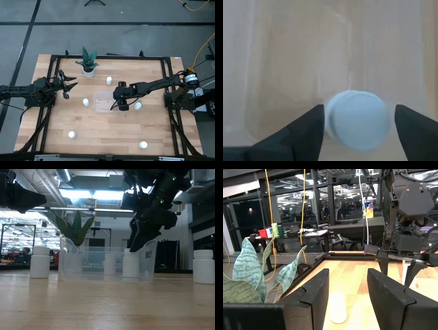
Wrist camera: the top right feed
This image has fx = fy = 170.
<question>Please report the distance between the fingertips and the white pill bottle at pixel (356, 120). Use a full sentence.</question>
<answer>The straight-line distance between the gripper tips and the white pill bottle at pixel (356, 120) is 0.008 metres.</answer>
